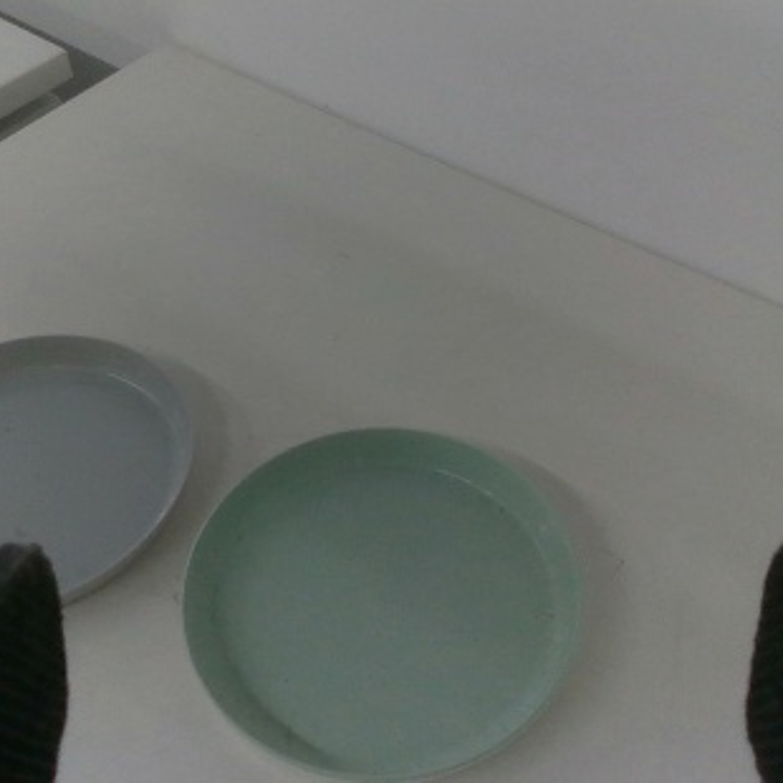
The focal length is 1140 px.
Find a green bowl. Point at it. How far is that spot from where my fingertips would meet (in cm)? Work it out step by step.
Where the fingertips would meet: at (402, 642), depth: about 11.9 cm
Green bowl: at (380, 602), depth: about 54.3 cm
Forward = object depth - fingertip depth = 54.3 - 11.9 = 42.4 cm
Right of the fingertips: about 1.6 cm
Down from the fingertips: about 9.6 cm
Total distance = sqrt(forward^2 + right^2 + down^2) = sqrt(42.4^2 + 1.6^2 + 9.6^2) = 43.5 cm
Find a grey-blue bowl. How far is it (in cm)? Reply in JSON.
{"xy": [16, 460], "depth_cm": 61.6}
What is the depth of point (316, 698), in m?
0.510
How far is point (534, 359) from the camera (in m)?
0.653
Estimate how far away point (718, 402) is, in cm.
62.3
